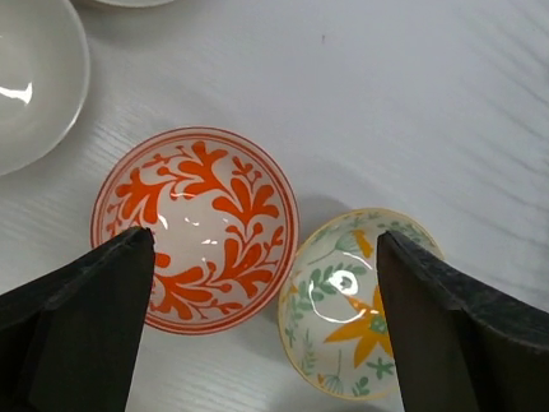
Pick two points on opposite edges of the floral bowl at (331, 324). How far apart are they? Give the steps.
Actual span ≈ 11.7 cm
Edges: (321, 389), (382, 210)
Apparent span = √((382 − 321)² + (389 − 210)²) = 189 px
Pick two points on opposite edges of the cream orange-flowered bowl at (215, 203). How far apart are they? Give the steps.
Actual span ≈ 11.2 cm
Edges: (141, 144), (259, 309)
Apparent span = √((259 − 141)² + (309 − 144)²) = 203 px
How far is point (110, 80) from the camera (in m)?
0.311
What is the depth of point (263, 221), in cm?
31.2
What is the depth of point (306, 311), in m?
0.342
